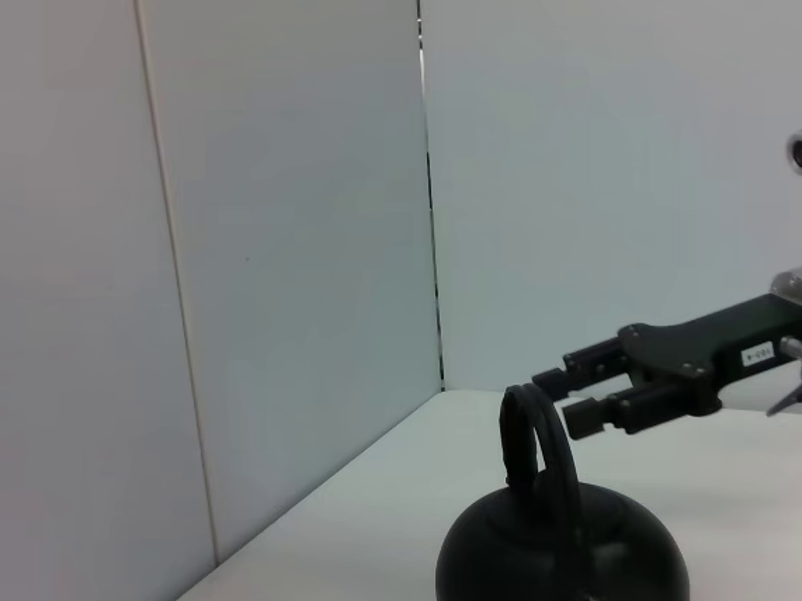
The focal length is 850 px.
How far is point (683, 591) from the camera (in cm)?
42.7
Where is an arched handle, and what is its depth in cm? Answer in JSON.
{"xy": [527, 407], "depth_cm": 44.7}
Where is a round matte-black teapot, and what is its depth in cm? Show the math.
Pixel: (561, 579)
Edge pixels: (451, 529), (665, 529)
Apparent span = 665 − 451 = 214 px
Real span ≈ 11.2 cm
Depth = focal length × real span ÷ apparent span = 850 × 11.2 ÷ 214 = 44.5 cm
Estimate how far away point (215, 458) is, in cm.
61.9
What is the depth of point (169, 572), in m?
0.584
